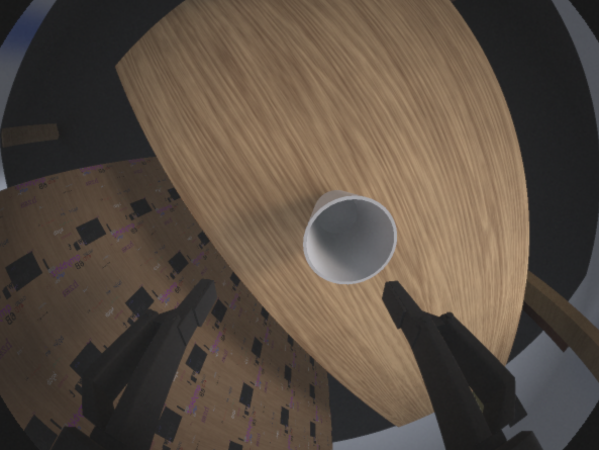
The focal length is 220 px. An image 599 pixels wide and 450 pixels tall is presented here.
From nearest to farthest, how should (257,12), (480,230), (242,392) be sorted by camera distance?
1. (257,12)
2. (480,230)
3. (242,392)

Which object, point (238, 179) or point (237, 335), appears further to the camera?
point (237, 335)

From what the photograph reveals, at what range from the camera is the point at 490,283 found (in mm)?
319

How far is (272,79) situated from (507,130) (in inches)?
15.39

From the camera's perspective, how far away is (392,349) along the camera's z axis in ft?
1.218

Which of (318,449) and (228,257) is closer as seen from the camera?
(228,257)

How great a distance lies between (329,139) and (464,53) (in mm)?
277

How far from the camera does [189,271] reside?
2.127ft

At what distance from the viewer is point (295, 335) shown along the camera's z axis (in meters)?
0.355

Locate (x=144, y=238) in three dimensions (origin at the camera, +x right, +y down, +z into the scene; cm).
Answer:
(-46.0, 4.1, 53.0)

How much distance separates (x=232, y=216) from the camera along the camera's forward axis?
11.19 inches

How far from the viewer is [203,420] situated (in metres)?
0.350

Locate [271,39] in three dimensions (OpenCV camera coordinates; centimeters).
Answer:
(-3.7, -23.7, 20.4)

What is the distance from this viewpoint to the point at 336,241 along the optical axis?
10.46 inches

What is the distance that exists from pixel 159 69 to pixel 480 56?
0.505 metres

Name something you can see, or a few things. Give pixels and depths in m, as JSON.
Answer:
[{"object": "cup", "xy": [348, 238], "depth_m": 0.265}]

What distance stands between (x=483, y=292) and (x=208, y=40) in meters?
0.662

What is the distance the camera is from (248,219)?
28.5cm
